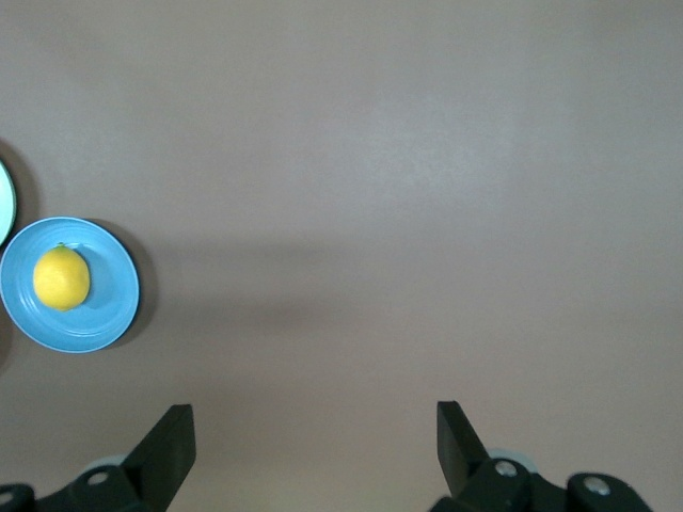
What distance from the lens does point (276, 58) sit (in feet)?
1.825

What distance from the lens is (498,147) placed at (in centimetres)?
57.0

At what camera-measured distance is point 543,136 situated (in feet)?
1.860

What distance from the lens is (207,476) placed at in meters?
0.652

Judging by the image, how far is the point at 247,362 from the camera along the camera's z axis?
0.622m

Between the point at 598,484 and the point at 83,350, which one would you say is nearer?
the point at 598,484

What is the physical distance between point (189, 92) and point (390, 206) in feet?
1.045

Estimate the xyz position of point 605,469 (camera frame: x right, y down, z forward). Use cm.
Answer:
(41.2, 33.4, 64.3)

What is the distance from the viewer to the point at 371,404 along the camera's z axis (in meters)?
0.630

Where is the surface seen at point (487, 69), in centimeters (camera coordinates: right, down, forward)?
(19.4, -25.4, 55.5)

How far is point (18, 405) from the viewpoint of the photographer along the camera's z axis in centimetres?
63.8

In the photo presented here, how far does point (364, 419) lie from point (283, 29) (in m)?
0.574

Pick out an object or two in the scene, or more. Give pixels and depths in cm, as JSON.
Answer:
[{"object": "lemon", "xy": [61, 280], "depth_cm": 54.2}, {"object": "blue plate", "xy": [106, 310], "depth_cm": 60.3}]

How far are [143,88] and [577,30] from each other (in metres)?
0.593

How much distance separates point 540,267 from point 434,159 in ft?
0.719

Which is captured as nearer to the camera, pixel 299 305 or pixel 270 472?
pixel 299 305

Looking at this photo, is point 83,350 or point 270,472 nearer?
point 83,350

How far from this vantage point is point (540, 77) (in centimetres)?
55.5
